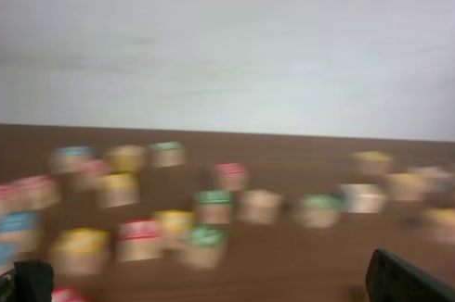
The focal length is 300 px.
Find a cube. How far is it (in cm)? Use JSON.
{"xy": [79, 254], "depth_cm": 27.9}
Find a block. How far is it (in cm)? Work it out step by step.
Location: (140, 240)
Edge pixels: (140, 220), (140, 259)
Span in pixels = 259 - 220 = 39 px
Actual span: about 4.1 cm
Distance = focal length * actual span / span in pixels = 300 * 4.1 / 39 = 31.5 cm
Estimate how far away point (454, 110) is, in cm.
66.5
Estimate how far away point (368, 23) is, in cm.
55.3
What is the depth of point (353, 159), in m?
0.568
